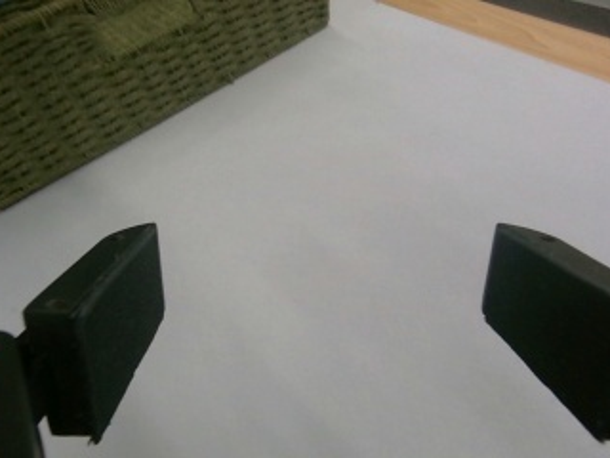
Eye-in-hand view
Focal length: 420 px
Seen from the camera, pixel 115,277 lies at a depth of 0.075 m.
From the lens, the basket at 92,86 is about 0.325 m away.
From where the picture was taken, pixel 494,344 is about 0.230 m away.
The straight-line distance between the basket at 92,86 and pixel 193,180 is 0.111 m.
Measured from the camera, the closer of pixel 441,378 and pixel 595,374 is pixel 595,374.
Between pixel 511,292 and pixel 23,247, the one closer to the camera is pixel 511,292.
Measured from the camera, pixel 193,180 is 0.332 m away.
